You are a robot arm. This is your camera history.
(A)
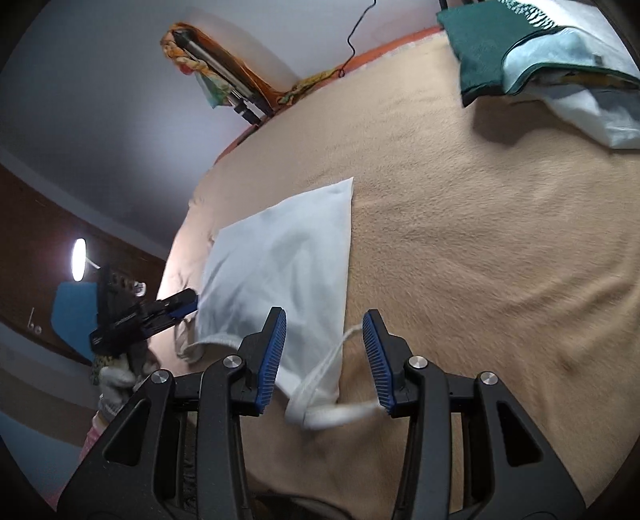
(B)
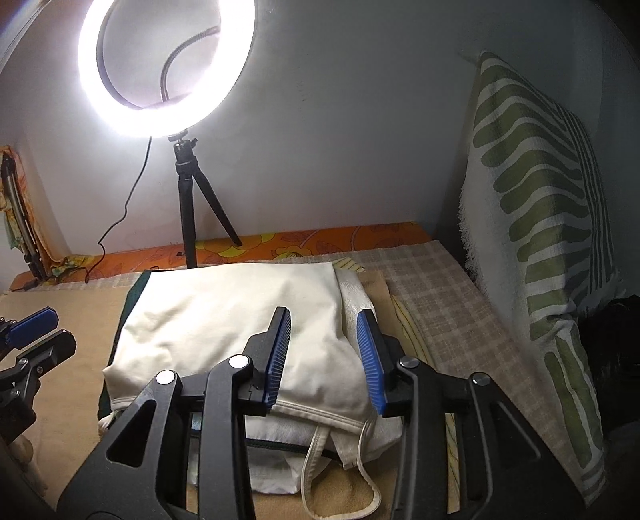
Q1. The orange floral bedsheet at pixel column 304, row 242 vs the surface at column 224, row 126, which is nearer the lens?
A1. the surface at column 224, row 126

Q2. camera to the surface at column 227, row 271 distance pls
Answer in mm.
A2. 264 mm

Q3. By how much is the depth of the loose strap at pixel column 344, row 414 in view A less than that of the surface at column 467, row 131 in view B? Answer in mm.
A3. 267 mm

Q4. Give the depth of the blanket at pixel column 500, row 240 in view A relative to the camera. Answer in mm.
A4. 114 mm

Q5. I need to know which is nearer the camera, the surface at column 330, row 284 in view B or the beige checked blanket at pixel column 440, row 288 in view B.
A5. the surface at column 330, row 284 in view B

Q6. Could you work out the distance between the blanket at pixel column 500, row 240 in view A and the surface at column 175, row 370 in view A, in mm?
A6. 429 mm

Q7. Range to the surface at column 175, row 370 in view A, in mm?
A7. 306 mm

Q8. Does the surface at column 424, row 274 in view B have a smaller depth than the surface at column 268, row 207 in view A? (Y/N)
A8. N

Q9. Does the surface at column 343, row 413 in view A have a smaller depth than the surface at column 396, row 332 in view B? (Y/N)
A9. Y

